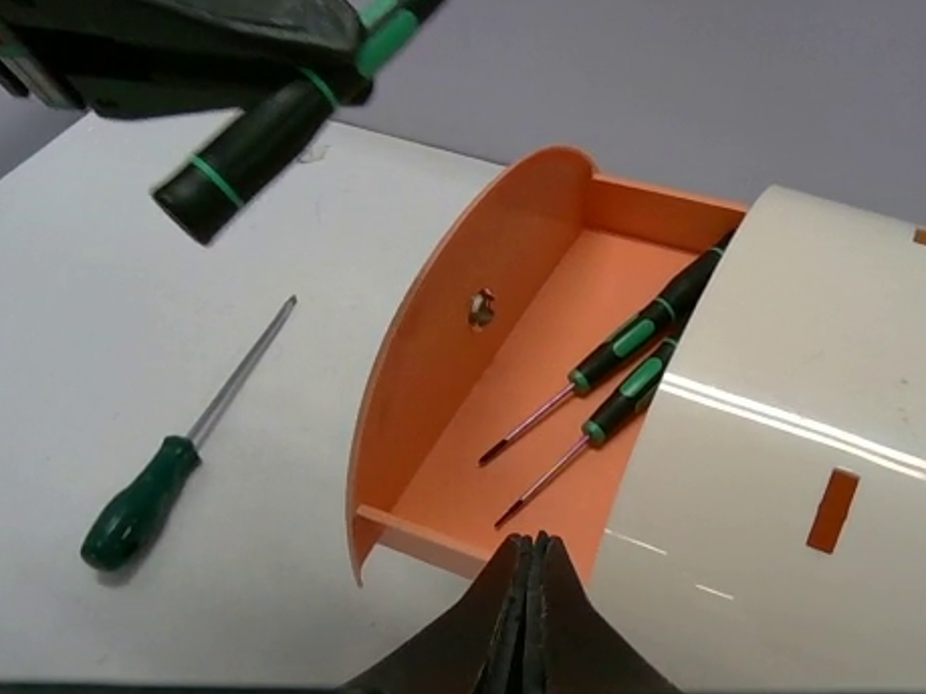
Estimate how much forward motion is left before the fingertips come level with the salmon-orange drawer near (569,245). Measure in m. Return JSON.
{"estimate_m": 0.226}

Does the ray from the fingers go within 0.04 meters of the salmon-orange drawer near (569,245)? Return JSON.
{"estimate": false}

